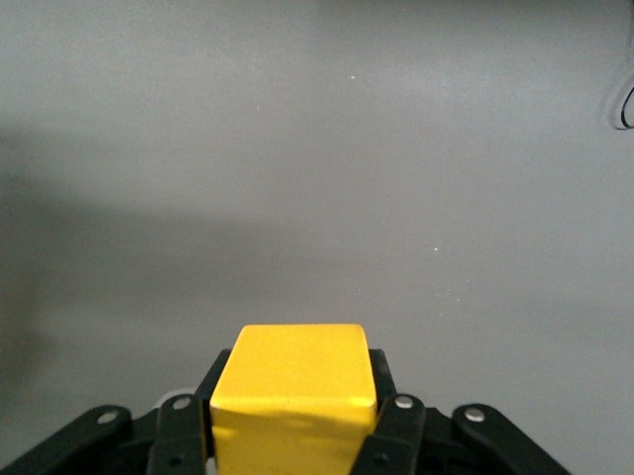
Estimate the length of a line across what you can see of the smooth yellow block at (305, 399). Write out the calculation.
Physical size ~ 4.9 cm
Endpoints: (211, 399), (375, 399)
Size in pixels = 375 - 211 = 164 px
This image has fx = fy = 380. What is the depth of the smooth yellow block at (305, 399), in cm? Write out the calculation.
Depth = focal length * physical size / size in pixels = 380 * 4.9 / 164 = 11.4 cm
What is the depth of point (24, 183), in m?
0.57
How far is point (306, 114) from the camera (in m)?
0.51
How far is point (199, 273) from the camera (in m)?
0.58
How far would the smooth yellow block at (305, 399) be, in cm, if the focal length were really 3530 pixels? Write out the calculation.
Depth = focal length * physical size / size in pixels = 3530 * 4.9 / 164 = 105.5 cm
